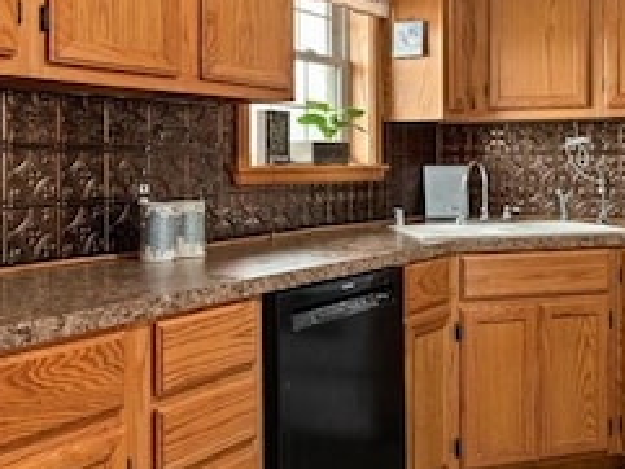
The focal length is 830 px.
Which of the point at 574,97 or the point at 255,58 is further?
the point at 574,97

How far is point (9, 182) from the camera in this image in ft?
7.58

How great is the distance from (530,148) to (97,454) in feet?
8.76

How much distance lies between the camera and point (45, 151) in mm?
2396

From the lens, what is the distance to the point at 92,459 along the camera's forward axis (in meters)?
1.74

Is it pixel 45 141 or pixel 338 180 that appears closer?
pixel 45 141

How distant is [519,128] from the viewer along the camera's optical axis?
3873 millimetres

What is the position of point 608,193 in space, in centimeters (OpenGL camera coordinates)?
(136, 19, -364)

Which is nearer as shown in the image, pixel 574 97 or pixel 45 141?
pixel 45 141

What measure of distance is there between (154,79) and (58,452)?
98 cm

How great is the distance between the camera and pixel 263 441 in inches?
84.6

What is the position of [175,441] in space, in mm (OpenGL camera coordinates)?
(-272, -434, -1904)

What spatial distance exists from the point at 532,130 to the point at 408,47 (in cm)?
73

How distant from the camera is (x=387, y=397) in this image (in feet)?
8.40

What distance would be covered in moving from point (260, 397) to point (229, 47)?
99 cm

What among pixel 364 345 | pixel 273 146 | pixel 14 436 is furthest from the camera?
pixel 273 146

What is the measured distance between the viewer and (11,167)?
91.3 inches

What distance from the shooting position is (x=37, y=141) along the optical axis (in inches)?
93.6

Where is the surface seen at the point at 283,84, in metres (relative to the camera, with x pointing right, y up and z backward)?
(-0.08, 0.47, -2.66)

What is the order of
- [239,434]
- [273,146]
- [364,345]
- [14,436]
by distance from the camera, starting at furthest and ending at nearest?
1. [273,146]
2. [364,345]
3. [239,434]
4. [14,436]

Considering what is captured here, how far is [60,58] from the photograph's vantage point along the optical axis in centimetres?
202

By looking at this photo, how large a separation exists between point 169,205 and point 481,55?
5.79ft

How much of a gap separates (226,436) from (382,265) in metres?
0.72
